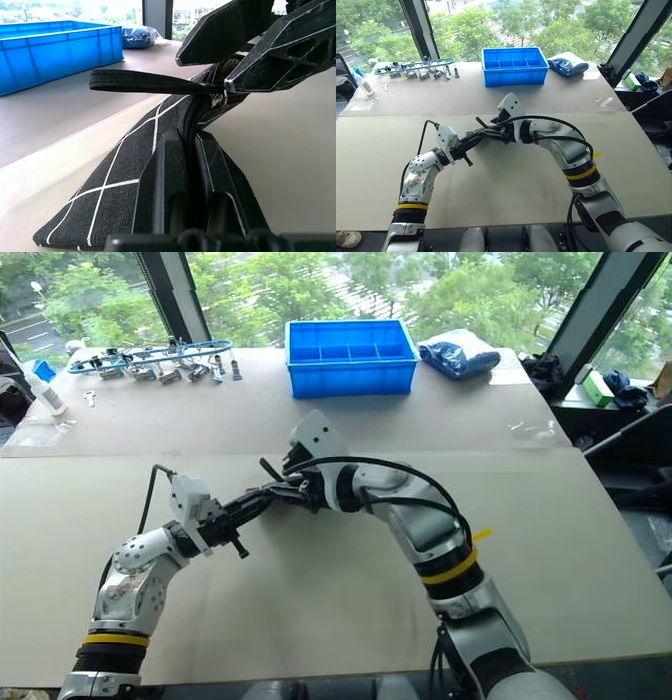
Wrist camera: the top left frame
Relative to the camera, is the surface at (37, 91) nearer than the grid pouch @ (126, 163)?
no
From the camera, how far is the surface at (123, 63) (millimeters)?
approx. 501 millimeters
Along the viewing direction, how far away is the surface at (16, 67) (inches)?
approx. 13.7 inches
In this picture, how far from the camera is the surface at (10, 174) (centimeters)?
approx. 18.1 centimeters
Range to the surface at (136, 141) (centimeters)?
approx. 12.3 centimeters
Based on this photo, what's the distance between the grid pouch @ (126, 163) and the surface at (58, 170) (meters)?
approx. 0.107 meters
